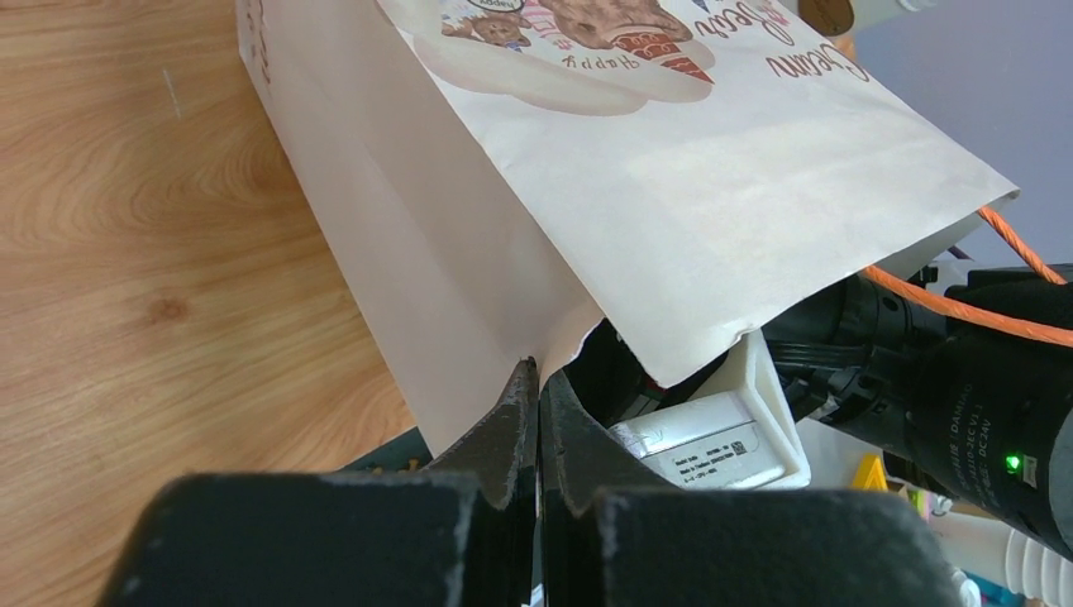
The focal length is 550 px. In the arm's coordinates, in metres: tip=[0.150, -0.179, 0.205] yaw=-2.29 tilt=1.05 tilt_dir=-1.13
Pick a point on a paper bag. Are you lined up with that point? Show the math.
Paper bag: pixel (638, 161)
Spot straight below the gripper: (339, 345)
Gap right in the image ≈ 0.007 m
Gap up in the image ≈ 0.053 m
Image right, in the arm's axes = (cos(yaw), sin(yaw)) = (cos(-2.29), sin(-2.29)) = (-0.659, -0.752)
Image up, in the arm's axes = (-sin(yaw), cos(yaw)) = (0.752, -0.659)
Move = gap right × image right + gap up × image up = 0.007 × (-0.659, -0.752) + 0.053 × (0.752, -0.659) = (0.035, -0.040) m
Goal = tip + move = (0.150, -0.179) + (0.035, -0.040) = (0.185, -0.219) m
Length of the move = √(0.035² + (-0.040)²) = 0.053 m
Lined up (within 0.02 m)? 0.053 ≥ 0.02, so no
